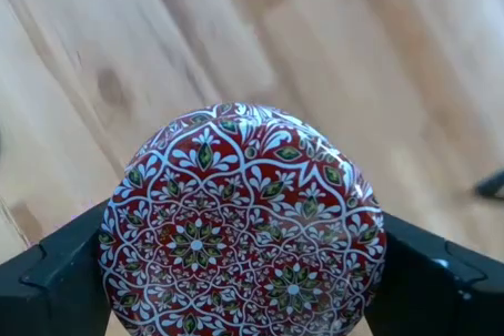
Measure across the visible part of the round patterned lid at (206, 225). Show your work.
Real size ≈ 5.7 cm
Endpoints: (101, 226), (382, 224)
Size in the image = √((382 - 101)² + (226 - 224)²) = 281 px
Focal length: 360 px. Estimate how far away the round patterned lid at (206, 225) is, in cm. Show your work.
Depth = focal length · real size / size in the image = 360 · 5.7 / 281 = 7.3 cm
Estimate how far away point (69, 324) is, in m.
0.07
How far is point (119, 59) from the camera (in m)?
0.27
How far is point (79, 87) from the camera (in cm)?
26.7
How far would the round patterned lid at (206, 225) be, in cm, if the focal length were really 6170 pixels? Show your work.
Depth = focal length · real size / size in the image = 6170 · 5.7 / 281 = 125.2 cm
